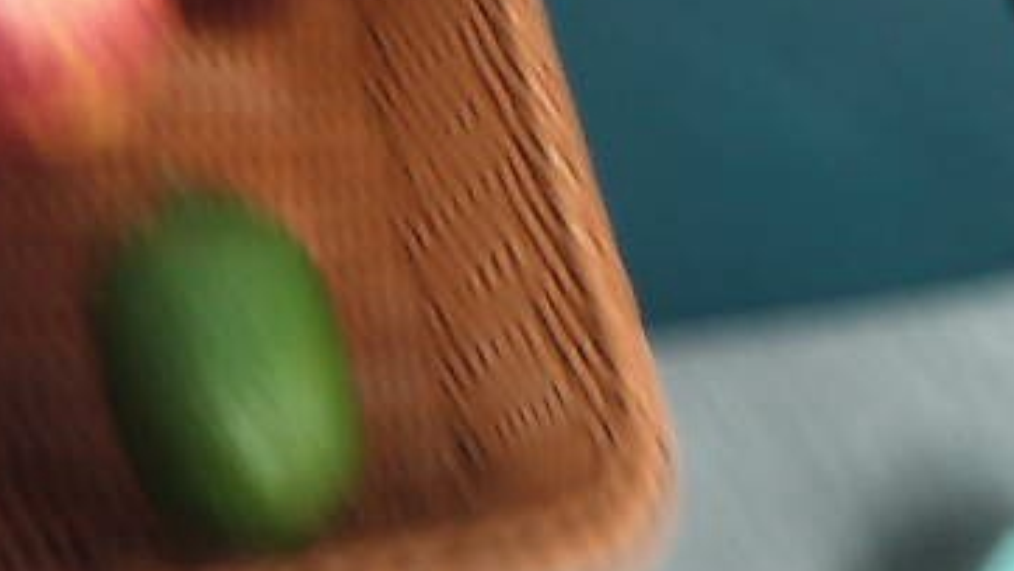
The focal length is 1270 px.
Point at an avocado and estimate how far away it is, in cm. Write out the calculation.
Position in the image: (228, 368)
Opposite edges: (171, 202), (287, 550)
Span in pixels = √((287 - 171)² + (550 - 202)²) = 367 px
Real span ≈ 8.2 cm
Depth = focal length × real span / span in pixels = 1270 × 8.2 / 367 = 28.4 cm
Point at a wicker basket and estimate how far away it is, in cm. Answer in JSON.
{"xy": [530, 289], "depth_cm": 32.1}
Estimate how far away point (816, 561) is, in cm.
37.7
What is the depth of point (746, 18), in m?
0.45
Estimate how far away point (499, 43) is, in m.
0.33
